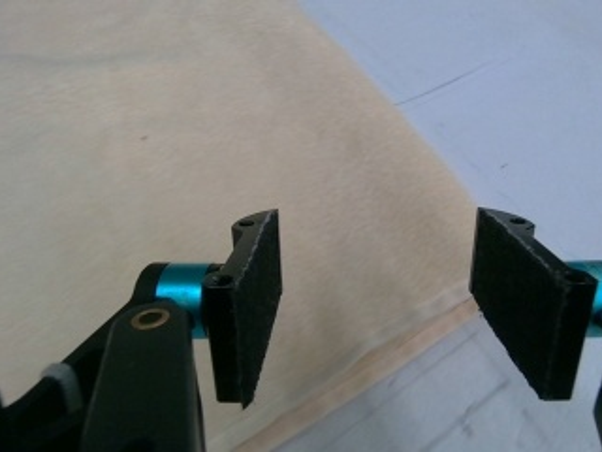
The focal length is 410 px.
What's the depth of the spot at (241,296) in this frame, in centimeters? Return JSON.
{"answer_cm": 7.6}
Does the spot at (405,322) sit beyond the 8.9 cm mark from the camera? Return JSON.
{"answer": true}
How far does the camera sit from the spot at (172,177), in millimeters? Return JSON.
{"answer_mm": 194}
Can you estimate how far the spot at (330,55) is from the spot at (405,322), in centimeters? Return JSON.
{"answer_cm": 15.9}
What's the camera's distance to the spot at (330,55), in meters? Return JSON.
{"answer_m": 0.235}
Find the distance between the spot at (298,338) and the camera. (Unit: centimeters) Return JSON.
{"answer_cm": 15.3}
